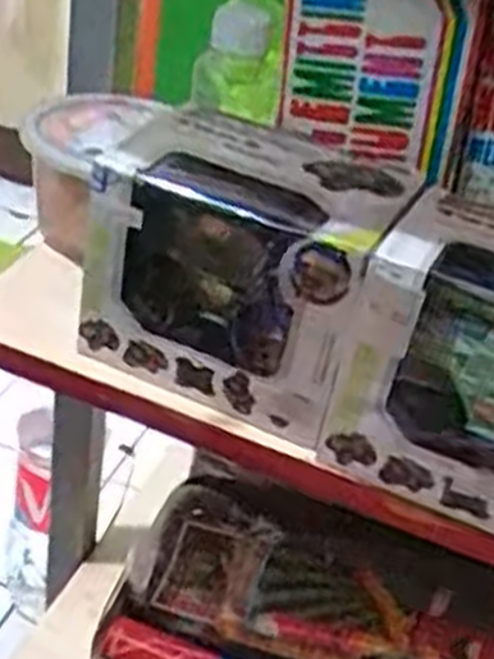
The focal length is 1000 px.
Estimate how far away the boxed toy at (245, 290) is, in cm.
42.4
